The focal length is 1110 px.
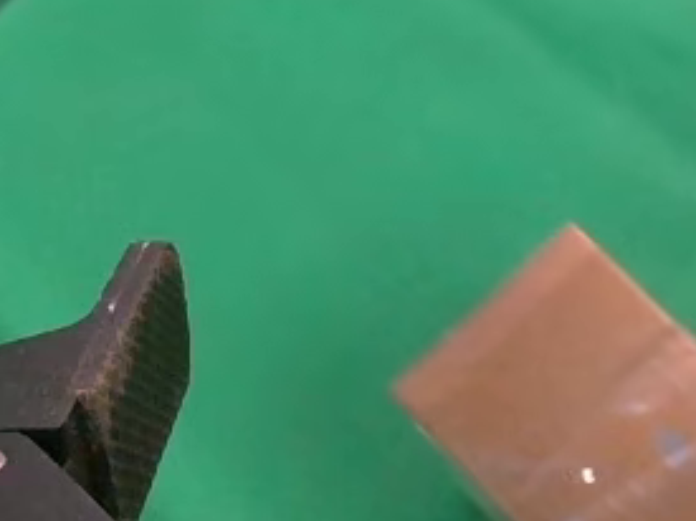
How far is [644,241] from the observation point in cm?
46.4

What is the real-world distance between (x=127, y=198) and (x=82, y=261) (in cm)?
3.3

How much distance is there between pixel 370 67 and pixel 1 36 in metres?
0.170

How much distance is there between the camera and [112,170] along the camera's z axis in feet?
1.631

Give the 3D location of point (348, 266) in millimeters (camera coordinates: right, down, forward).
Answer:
(1, 2, 477)

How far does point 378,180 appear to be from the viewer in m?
0.483

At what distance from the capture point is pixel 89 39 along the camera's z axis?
51.1cm

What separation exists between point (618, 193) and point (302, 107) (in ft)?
0.475

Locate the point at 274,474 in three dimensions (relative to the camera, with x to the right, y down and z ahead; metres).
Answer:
(-0.029, 0.087, 0.463)

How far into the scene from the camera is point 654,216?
46.5 centimetres

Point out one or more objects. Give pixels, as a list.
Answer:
- box (540, 327)

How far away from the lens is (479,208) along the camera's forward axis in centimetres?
47.5

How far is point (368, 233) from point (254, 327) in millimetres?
63

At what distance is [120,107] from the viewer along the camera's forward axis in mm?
503

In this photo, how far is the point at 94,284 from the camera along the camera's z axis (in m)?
0.488
